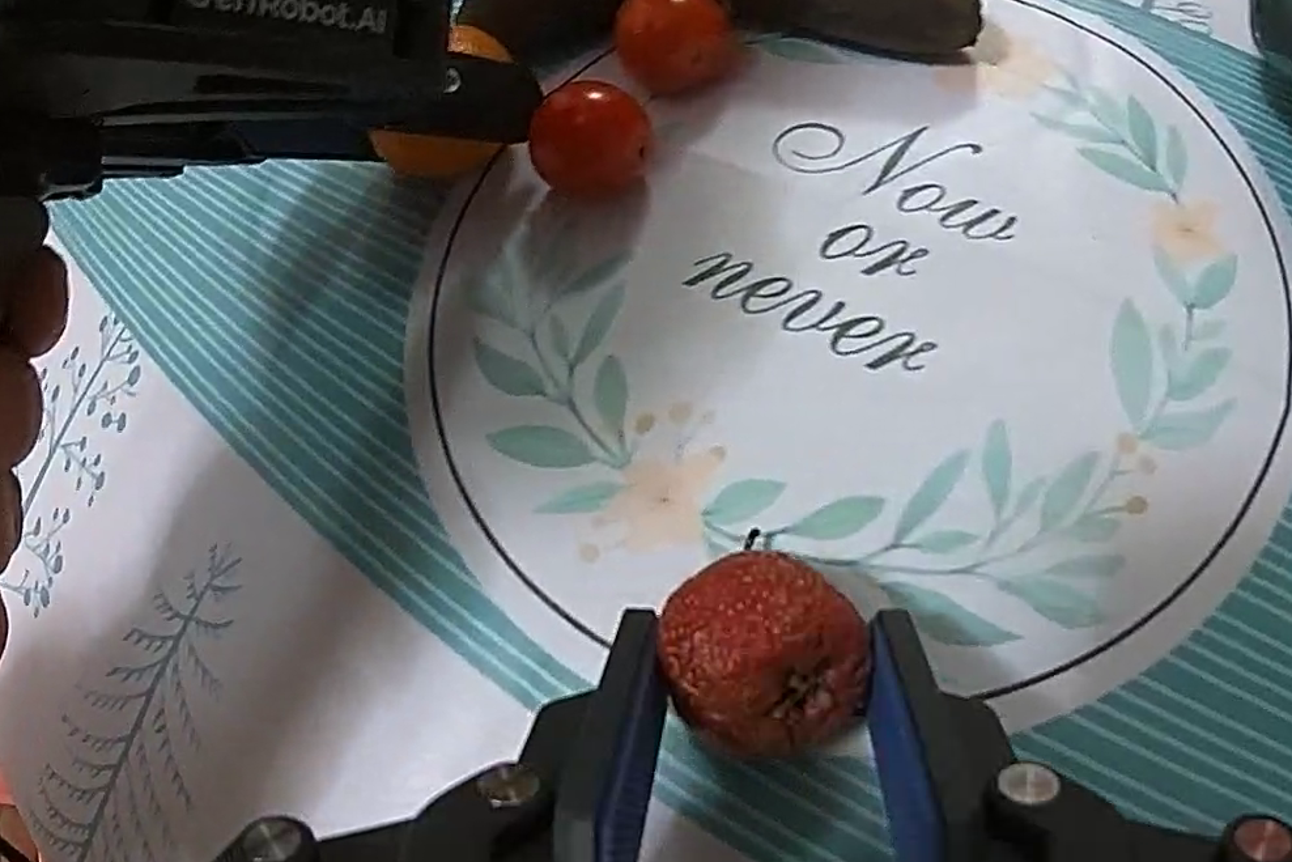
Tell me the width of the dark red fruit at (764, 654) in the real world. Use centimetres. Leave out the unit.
2.9
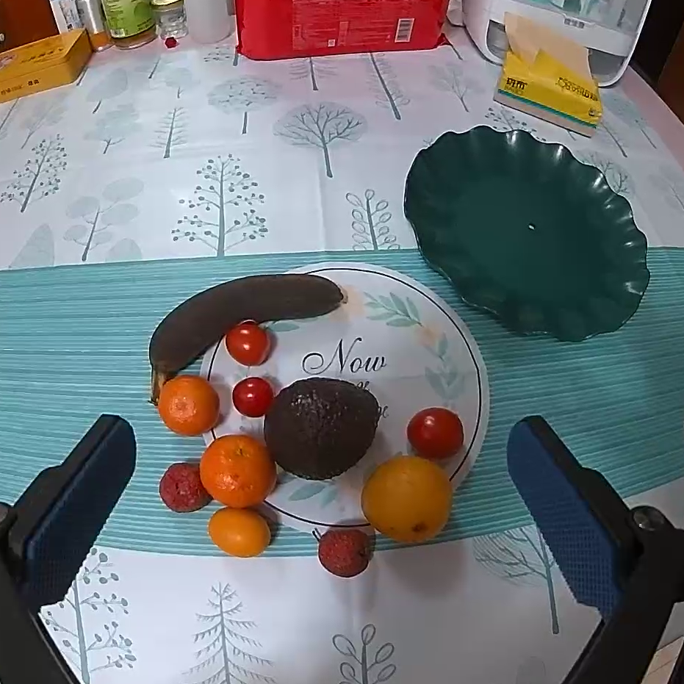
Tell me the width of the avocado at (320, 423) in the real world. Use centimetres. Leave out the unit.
6.0
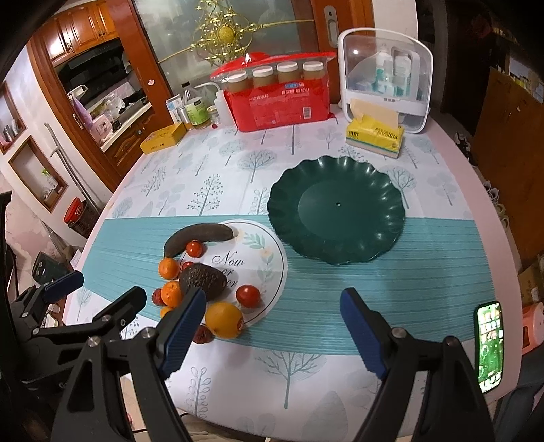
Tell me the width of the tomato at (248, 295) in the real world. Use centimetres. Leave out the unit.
3.6
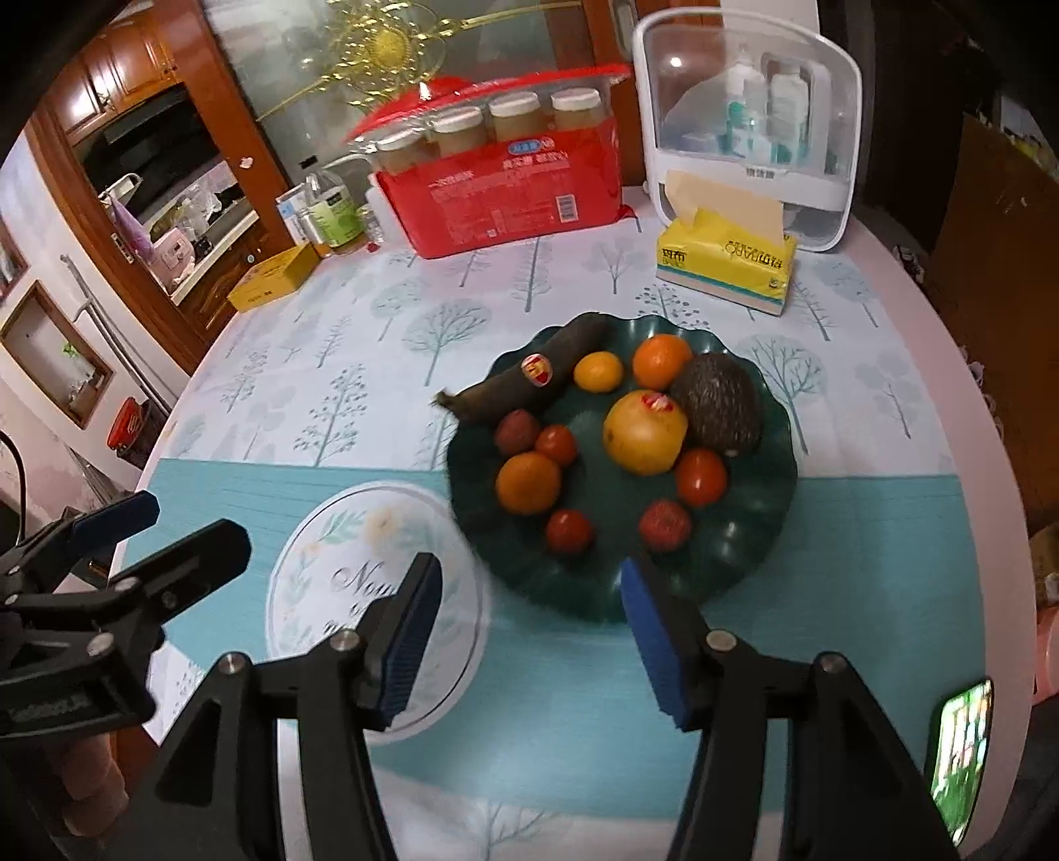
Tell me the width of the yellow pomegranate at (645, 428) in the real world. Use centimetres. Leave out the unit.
4.8
